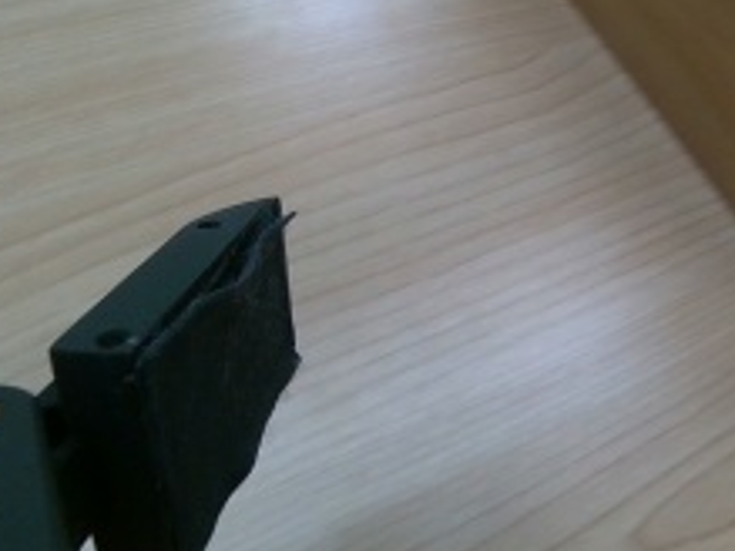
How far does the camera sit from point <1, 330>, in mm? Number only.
174
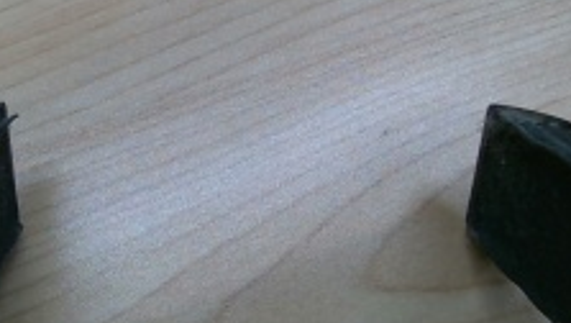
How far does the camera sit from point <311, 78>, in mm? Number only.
117
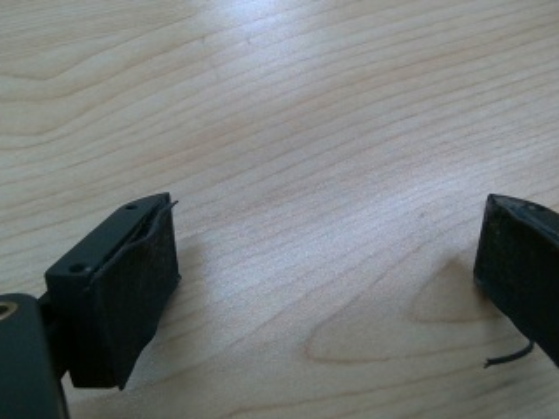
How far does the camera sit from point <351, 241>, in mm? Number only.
107
